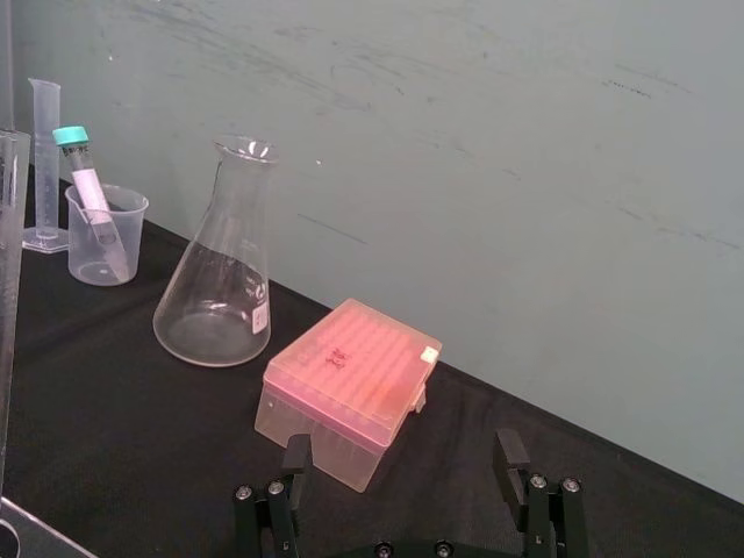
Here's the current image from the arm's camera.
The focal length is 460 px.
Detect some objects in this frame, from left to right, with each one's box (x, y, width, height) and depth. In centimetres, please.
clear plastic beaker: [65, 185, 84, 101], 34.8 cm
glass Erlenmeyer flask: [153, 136, 123, 231], 31.0 cm
pink pipette tip box: [256, 299, 186, 193], 27.6 cm

